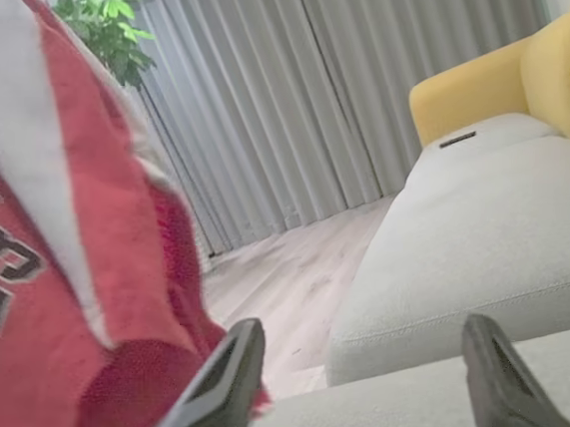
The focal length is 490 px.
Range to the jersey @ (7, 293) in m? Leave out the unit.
0.19

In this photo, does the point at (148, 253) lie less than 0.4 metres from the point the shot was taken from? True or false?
true

